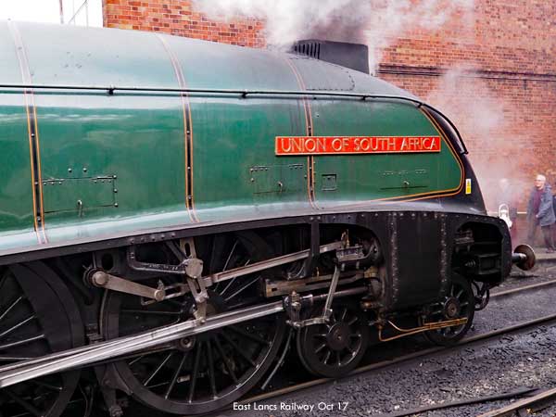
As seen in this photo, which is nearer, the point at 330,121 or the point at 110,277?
the point at 110,277

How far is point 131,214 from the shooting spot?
137 inches

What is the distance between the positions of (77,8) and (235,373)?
288 inches

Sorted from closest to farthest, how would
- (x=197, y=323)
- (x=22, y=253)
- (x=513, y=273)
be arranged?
1. (x=22, y=253)
2. (x=197, y=323)
3. (x=513, y=273)

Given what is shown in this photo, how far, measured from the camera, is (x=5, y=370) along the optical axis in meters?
3.06

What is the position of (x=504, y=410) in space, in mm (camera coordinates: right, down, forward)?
(1574, 1407, 3877)

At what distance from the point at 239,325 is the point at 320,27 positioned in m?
3.27

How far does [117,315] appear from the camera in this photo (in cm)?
348

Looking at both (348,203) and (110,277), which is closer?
(110,277)

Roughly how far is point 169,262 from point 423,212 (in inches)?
81.5

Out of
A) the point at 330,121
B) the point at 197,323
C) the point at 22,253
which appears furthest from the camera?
the point at 330,121

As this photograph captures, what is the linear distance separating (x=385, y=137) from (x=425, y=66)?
18.4ft

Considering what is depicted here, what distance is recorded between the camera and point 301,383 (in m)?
4.51

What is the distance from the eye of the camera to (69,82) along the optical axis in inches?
131

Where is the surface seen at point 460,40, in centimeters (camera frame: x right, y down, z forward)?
(324, -299, 991)

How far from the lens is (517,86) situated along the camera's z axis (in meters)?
10.7

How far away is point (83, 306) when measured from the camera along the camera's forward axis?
343 centimetres

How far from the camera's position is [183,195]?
3662 millimetres

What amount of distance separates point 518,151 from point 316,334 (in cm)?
794

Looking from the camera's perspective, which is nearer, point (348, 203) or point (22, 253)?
point (22, 253)

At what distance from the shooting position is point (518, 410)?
3.94 meters

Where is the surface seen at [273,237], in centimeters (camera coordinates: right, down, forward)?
(-3, 21, 407)

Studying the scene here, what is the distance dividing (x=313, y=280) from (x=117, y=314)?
1.45 m
